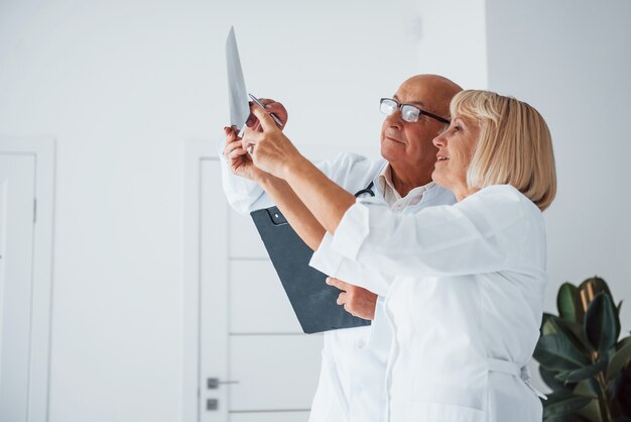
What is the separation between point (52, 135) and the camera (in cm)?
332

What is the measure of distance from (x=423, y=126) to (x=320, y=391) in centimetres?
70

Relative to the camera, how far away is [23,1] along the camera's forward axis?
340 centimetres

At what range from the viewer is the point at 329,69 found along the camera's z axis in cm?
362

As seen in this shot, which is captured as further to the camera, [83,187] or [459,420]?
[83,187]

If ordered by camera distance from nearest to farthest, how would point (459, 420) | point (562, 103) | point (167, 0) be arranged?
1. point (459, 420)
2. point (562, 103)
3. point (167, 0)

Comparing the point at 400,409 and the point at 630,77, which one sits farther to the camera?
the point at 630,77

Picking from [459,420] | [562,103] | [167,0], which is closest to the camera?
[459,420]

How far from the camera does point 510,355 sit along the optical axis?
3.55 feet

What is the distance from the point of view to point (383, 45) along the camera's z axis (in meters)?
3.71

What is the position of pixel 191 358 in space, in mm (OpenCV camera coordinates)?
(-600, 711, 3248)

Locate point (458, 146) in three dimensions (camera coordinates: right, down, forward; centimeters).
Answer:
(26, -12, 123)

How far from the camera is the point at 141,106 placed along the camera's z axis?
11.2ft

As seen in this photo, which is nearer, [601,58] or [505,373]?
[505,373]

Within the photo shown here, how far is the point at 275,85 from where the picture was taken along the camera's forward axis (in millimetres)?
3549

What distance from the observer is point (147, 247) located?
131 inches

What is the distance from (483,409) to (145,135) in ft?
8.86

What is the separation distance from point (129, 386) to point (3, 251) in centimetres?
88

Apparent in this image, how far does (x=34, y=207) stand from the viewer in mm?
3275

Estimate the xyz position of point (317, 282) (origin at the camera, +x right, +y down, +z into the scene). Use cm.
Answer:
(0, 16, 152)

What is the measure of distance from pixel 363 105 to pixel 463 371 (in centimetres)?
271

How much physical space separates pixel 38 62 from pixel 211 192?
1075mm

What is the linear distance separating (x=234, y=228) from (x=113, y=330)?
76 cm
